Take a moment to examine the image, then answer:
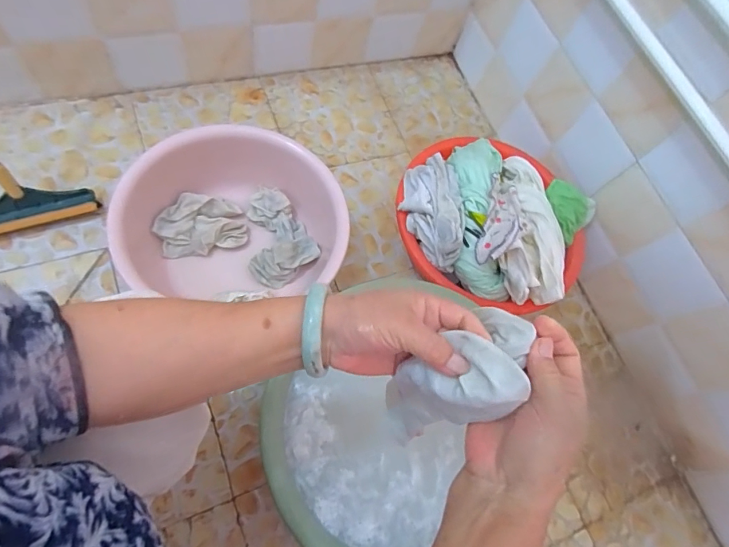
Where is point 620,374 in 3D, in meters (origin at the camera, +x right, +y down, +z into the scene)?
(0.574, 0.227, 0.942)

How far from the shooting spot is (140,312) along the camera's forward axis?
0.993 feet

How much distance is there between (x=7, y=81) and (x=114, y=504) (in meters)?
0.93

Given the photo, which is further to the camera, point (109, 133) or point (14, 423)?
point (109, 133)

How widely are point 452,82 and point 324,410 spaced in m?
0.96

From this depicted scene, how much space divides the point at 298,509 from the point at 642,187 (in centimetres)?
82.8

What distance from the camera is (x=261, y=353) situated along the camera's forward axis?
31.9 cm

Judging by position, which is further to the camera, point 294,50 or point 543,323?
point 294,50

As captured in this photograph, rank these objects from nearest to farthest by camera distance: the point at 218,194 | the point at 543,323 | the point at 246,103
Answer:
the point at 543,323
the point at 218,194
the point at 246,103

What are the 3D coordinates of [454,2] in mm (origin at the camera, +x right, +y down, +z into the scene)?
(221, -666, 1034)

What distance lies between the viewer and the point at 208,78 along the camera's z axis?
3.272 feet

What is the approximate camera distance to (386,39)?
109.0 centimetres

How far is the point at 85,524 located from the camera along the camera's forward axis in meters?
0.25

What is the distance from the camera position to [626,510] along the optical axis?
81.2cm

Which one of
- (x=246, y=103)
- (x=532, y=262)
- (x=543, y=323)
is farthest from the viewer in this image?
(x=246, y=103)

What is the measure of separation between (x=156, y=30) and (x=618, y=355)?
1.20 m

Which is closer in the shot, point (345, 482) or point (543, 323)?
point (543, 323)

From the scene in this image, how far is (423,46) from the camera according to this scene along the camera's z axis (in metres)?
1.15

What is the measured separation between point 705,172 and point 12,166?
4.130 feet

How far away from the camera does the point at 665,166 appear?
2.471 ft

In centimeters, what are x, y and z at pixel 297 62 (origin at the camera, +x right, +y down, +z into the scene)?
(-17.1, -53.5, 106.8)

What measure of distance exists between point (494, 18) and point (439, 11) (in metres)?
0.13

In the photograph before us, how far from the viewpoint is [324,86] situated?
1.07 meters
